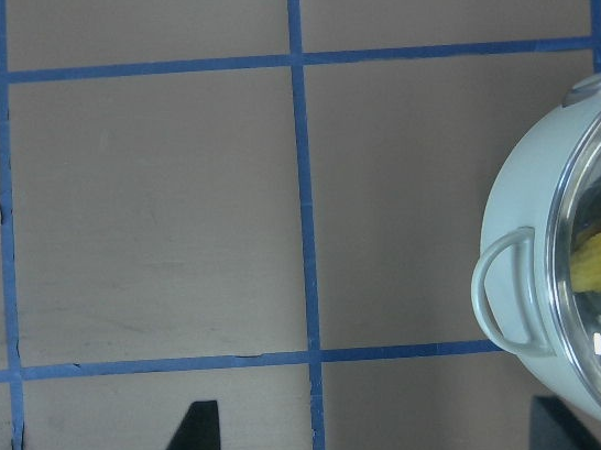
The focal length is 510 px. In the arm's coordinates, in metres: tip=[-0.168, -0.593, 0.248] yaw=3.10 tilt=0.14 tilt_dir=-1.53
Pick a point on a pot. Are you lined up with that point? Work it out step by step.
Pot: pixel (581, 173)
Where the gripper would land: (350, 309)
Offset right in the picture ≈ 0.121 m
Offset up in the picture ≈ 0.090 m
Picture right, in the arm's axes = (cos(yaw), sin(yaw)) = (cos(3.10), sin(3.10)) = (-0.999, 0.042)
Picture up, in the arm's axes = (-sin(yaw), cos(yaw)) = (-0.042, -0.999)
Move = offset right × picture right + offset up × picture up = 0.121 × (-0.999, 0.042) + 0.090 × (-0.042, -0.999) = (-0.125, -0.085) m
Target = tip + move = (-0.168, -0.593) + (-0.125, -0.085) = (-0.293, -0.678) m
Distance to move = √((-0.125)² + (-0.085)²) = 0.151 m
Lined up (within 0.02 m)? 0.151 ≥ 0.02, so no
